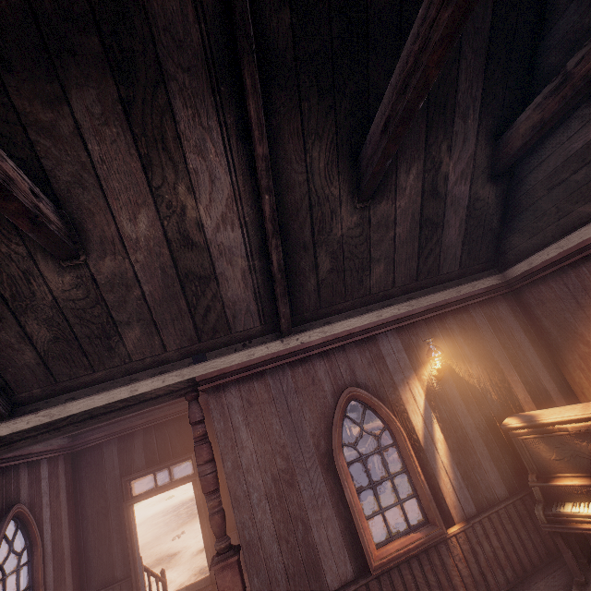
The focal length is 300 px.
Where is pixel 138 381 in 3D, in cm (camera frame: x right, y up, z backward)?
(-226, -125, -427)

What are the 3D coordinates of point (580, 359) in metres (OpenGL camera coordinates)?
(4.82, -1.09, -5.00)

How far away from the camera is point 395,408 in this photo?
15.4 ft

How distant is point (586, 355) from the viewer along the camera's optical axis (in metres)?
4.89

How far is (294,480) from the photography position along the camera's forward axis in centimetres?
414

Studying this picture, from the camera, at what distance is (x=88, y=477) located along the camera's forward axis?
23.2 ft

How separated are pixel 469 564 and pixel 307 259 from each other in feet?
15.8

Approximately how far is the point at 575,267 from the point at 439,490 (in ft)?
13.5

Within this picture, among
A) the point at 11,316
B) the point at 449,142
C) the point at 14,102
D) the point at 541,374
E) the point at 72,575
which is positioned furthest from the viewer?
the point at 72,575

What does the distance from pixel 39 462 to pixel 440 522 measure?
761 cm

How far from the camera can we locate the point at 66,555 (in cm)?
620

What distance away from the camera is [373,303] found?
17.8ft

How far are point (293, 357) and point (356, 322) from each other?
1261mm

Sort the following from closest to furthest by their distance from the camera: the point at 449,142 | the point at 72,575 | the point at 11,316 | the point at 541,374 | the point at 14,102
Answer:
the point at 14,102
the point at 11,316
the point at 449,142
the point at 541,374
the point at 72,575

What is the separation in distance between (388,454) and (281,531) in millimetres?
11626

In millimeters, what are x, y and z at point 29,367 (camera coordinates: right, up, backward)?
(-3541, -951, -3928)

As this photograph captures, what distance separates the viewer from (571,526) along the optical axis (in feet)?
11.7

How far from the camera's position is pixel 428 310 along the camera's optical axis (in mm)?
5367

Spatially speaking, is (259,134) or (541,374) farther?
(541,374)

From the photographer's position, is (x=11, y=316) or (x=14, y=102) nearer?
(x=14, y=102)

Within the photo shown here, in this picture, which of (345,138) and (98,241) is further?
(345,138)

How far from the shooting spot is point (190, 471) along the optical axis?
29250 millimetres

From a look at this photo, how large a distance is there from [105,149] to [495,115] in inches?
222
